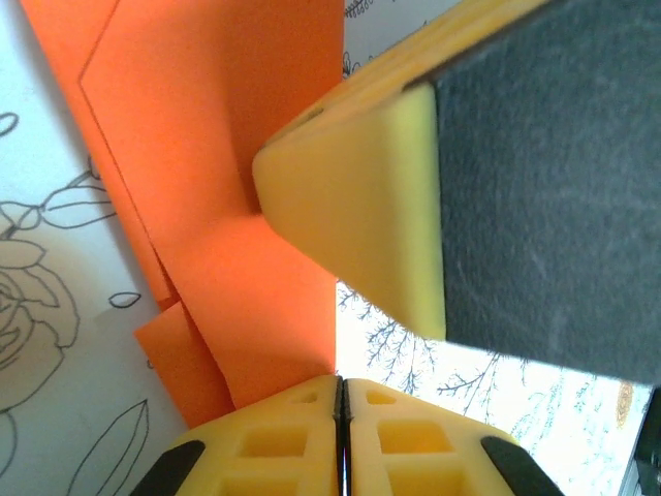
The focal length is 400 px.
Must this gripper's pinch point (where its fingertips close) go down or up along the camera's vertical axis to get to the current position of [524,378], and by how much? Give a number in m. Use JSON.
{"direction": "down", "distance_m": 0.019}

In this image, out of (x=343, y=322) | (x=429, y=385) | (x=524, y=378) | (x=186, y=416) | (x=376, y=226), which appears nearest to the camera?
(x=376, y=226)

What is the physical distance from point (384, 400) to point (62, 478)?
0.181ft

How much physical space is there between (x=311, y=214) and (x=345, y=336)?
0.149ft

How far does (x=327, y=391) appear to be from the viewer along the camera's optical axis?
0.08m

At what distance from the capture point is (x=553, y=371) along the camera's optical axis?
185mm

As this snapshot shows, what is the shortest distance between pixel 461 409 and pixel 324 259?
9.8 cm

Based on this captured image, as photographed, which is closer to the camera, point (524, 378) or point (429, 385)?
point (429, 385)

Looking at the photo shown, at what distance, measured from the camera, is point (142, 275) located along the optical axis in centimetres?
6.8

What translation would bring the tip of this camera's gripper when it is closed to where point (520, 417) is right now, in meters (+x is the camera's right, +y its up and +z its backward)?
(0.075, -0.036, -0.072)

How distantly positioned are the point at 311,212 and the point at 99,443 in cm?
5.2

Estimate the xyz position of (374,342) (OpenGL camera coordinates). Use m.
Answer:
(0.011, -0.025, -0.106)

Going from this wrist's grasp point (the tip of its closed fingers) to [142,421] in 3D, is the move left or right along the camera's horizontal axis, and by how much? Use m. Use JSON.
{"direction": "left", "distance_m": 0.035}

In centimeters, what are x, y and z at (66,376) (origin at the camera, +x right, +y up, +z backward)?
(-4.2, -2.0, -6.2)

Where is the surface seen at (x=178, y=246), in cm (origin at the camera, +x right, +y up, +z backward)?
(-2.7, 0.0, -7.0)

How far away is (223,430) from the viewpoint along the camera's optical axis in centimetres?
6.7

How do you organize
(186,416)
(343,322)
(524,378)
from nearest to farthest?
(186,416)
(343,322)
(524,378)

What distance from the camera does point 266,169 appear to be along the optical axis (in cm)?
6.7

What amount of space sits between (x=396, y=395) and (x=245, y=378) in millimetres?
30

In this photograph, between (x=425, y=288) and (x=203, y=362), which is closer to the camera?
(x=425, y=288)

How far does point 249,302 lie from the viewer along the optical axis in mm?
79

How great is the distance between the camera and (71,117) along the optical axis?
60 millimetres

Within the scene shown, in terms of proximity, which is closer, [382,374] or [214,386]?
[214,386]

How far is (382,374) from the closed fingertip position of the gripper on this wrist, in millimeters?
19

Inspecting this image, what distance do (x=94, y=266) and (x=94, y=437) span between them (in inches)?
1.10

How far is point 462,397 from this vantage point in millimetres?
135

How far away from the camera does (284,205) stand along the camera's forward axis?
68mm
